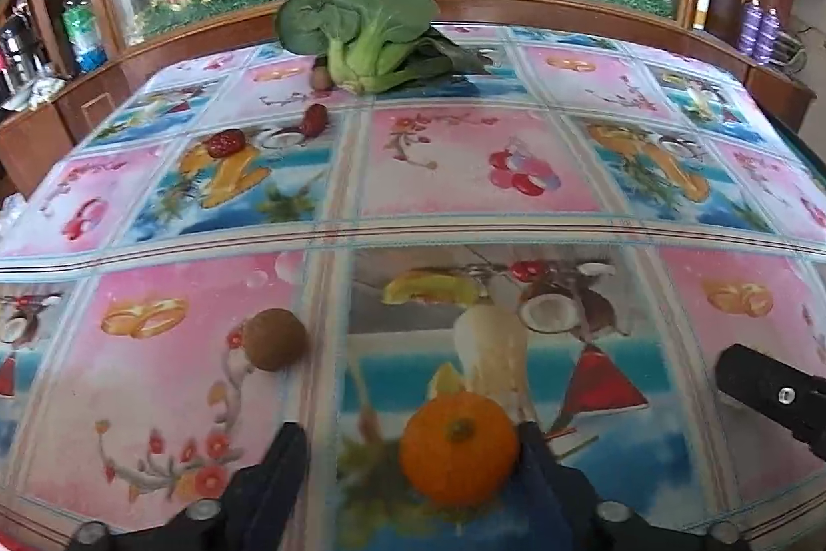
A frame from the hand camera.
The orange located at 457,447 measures 3.1 cm across.
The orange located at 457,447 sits 9.8 cm from the camera.
